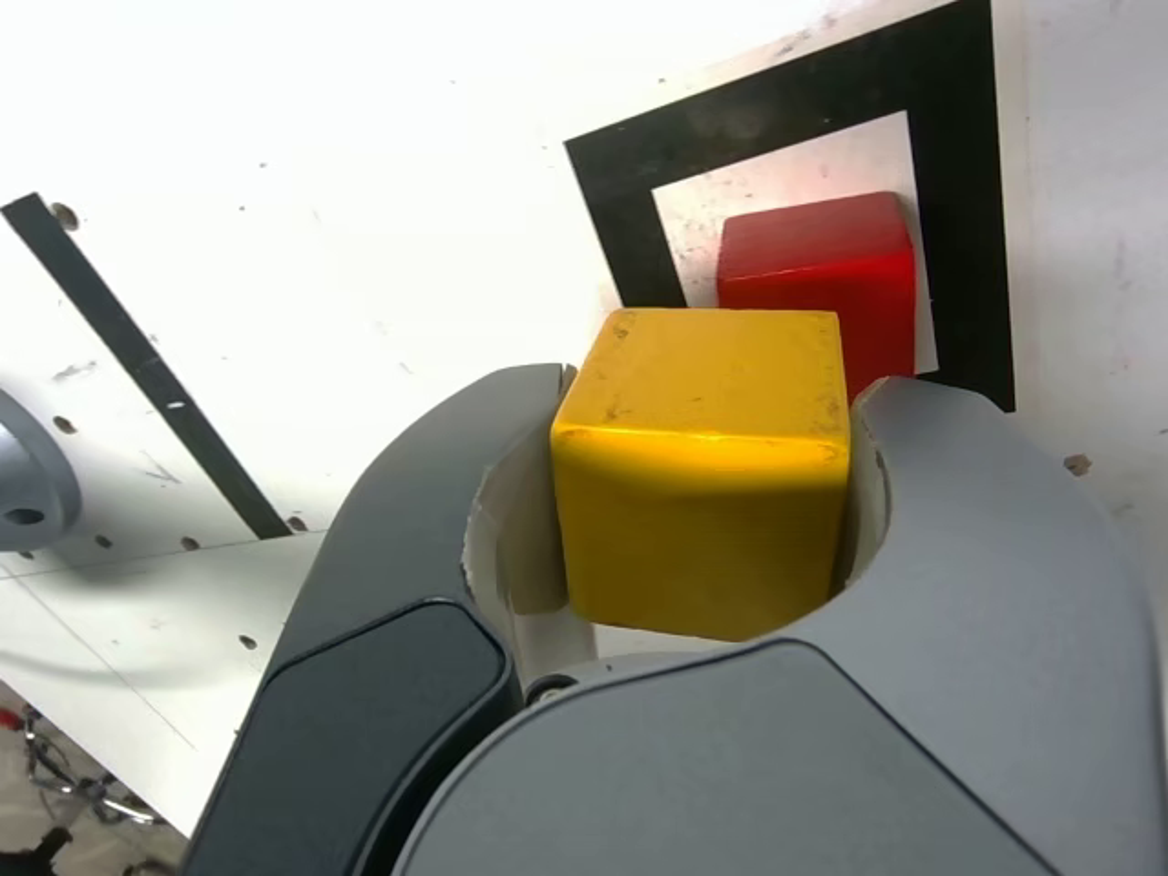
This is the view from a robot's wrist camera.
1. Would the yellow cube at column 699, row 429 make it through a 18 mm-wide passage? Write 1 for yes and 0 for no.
0
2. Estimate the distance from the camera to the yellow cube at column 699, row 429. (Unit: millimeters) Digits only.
93
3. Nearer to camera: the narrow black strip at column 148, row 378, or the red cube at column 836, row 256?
red cube
